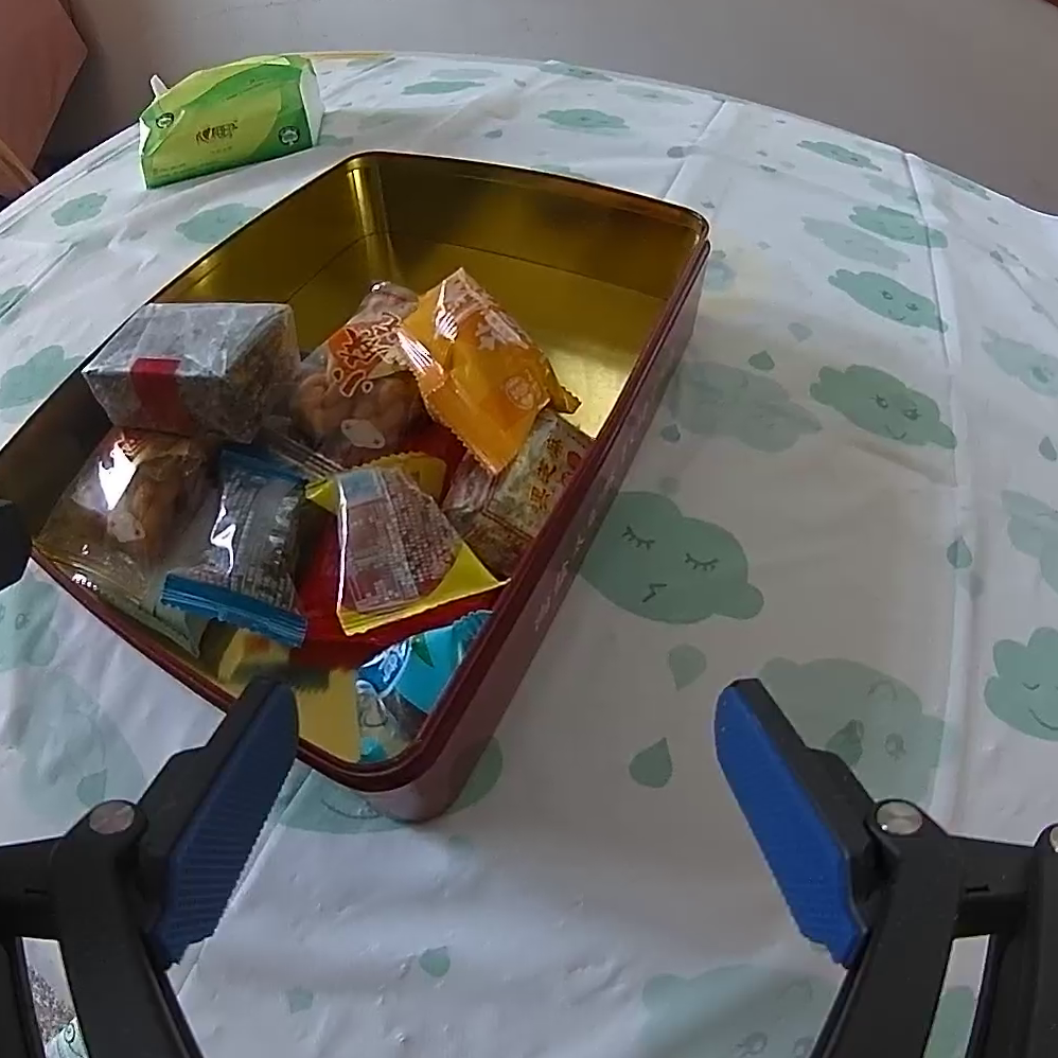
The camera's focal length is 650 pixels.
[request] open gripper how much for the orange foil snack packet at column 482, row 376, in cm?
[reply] 3.5 centimetres
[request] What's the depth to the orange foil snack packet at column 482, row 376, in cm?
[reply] 17.5 centimetres
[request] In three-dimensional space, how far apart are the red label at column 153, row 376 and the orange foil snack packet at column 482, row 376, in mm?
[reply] 96 millimetres
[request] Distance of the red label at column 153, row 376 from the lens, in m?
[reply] 0.167 metres
